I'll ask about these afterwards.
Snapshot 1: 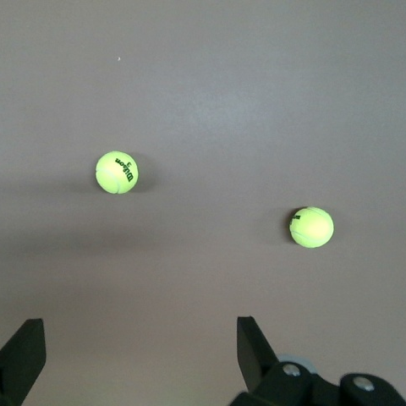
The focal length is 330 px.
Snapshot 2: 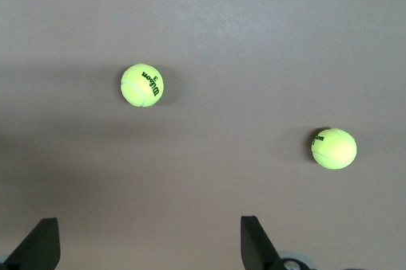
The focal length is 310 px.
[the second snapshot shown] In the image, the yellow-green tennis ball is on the left.
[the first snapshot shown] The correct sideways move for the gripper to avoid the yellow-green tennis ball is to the right.
